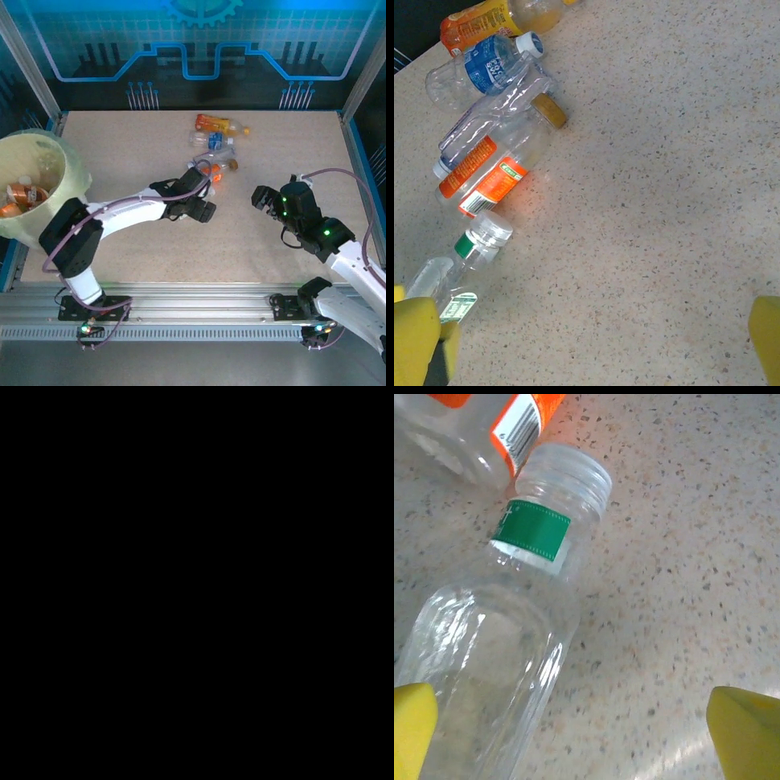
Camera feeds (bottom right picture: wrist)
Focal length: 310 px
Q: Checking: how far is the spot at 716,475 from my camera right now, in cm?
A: 17.3
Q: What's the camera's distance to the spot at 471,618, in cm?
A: 16.1
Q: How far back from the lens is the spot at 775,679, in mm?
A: 164
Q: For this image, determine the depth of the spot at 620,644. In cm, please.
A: 16.3
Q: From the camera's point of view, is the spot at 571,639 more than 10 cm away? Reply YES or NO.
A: YES
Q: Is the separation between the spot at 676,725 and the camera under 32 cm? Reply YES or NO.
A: YES
